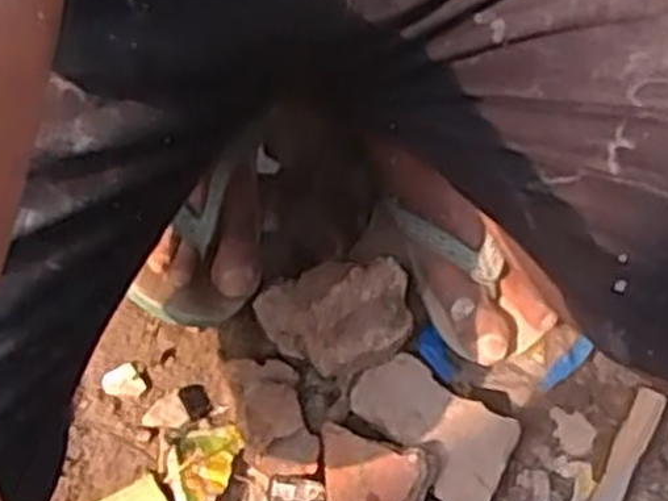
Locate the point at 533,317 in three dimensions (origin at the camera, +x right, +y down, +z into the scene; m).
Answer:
(0.135, 0.048, 0.676)

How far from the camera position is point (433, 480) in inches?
24.83

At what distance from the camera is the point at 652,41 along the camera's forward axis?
39.0 centimetres

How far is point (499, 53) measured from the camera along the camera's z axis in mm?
427

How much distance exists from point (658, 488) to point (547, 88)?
1.160ft

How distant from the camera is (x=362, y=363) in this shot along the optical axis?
65.7 centimetres

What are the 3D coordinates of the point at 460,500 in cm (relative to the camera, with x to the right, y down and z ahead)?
(8.2, 16.4, 63.0)

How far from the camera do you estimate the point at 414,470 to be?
0.616 metres

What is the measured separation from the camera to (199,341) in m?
0.697

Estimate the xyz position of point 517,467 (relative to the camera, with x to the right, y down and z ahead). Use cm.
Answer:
(12.2, 14.7, 65.2)

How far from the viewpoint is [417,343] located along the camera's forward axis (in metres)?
0.689

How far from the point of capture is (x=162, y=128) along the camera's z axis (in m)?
0.408

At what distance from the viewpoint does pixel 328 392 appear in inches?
26.61

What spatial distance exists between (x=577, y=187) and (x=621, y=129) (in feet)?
0.089
